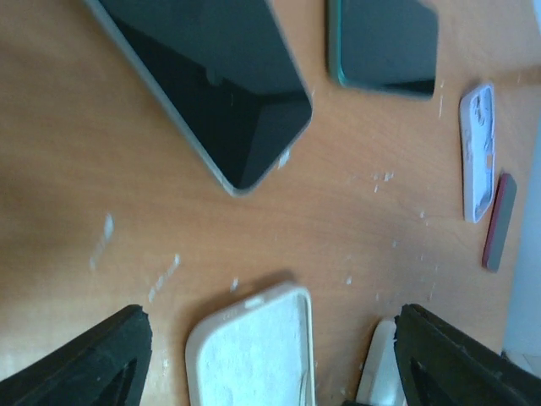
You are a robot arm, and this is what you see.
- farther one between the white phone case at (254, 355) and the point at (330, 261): The point at (330, 261).
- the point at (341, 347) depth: 9.4 inches.
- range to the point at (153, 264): 5.3 inches.
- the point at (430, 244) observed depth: 13.1 inches.
